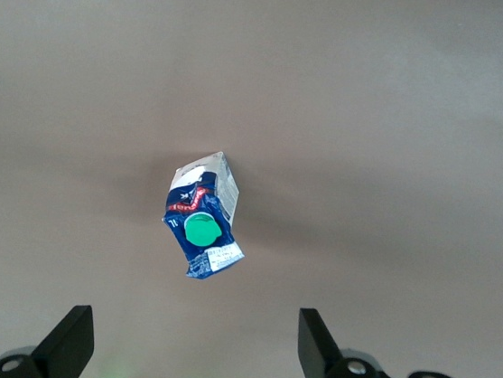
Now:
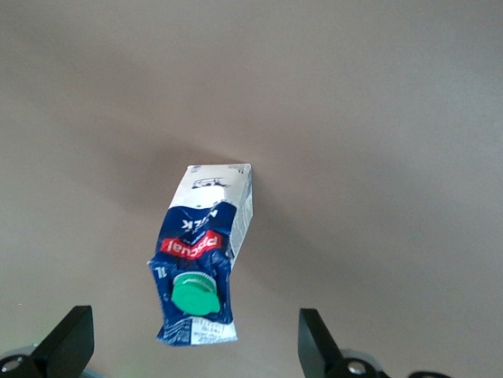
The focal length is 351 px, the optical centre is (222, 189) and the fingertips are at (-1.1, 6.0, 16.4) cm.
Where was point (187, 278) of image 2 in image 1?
[192, 218]
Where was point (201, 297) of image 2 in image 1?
[206, 227]
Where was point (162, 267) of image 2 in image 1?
[172, 219]
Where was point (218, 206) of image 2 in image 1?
[202, 175]
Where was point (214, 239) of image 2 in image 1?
[203, 190]
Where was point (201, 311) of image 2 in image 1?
[209, 240]
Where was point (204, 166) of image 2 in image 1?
[188, 164]
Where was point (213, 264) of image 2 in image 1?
[207, 203]
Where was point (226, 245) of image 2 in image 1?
[213, 193]
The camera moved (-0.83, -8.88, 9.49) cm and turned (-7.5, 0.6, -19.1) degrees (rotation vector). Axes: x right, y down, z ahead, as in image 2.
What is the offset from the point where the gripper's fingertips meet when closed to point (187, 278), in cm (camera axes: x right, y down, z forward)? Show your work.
Same point in image 1: (192, 218)
Lens distortion: small
With the camera's turn undone = (192, 218) rotated by (7.5, -0.6, 19.1) degrees = (188, 161)
Shift in y = 161 − 278 = -117 px
Pixels from centre = 161 − 189 = -28 px
Depth = (focal length × move down − pixels from centre × move ahead) / shift = (351 × (-8.88) − (-28) × 9.49) / (-117) = (-3116.88 − (-265.72)) / (-117) = -2851.16 / (-117) = 24.4 cm
Right of the camera = (x − centre x) × depth / focal length = (187 − 222) × 24.4 / 351 = -2.4 cm
Down from the camera = (y − centre y) × depth / focal length = (278 − 189) × 24.4 / 351 = 6.2 cm
From the fingertips = (right, down, depth) − fingertips = (-2.4, 6.2, 24.4) − (-1.1, 6.0, 16.4) = (-1.3, 0.2, 8.0) cm
Between the fingers? no
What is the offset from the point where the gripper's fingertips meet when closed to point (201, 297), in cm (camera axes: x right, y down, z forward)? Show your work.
Same point in image 1: (206, 227)
Lens distortion: small
With the camera's turn undone = (206, 227) rotated by (7.5, -0.6, 19.1) degrees = (199, 174)
Shift in y = 174 − 297 = -123 px
Pixels from centre = 174 − 189 = -15 px
Depth = (focal length × move down − pixels from centre × move ahead) / shift = (351 × (-8.88) − (-15) × 9.49) / (-123) = (-3116.88 − (-142.35)) / (-123) = -2974.53 / (-123) = 24.2 cm
Right of the camera = (x − centre x) × depth / focal length = (201 − 222) × 24.2 / 351 = -1.4 cm
Down from the camera = (y − centre y) × depth / focal length = (297 − 189) × 24.2 / 351 = 7.4 cm
From the fingertips = (right, down, depth) − fingertips = (-1.4, 7.4, 24.2) − (-1.1, 6.0, 16.4) = (-0.3, 1.4, 7.8) cm
Between the fingers? no
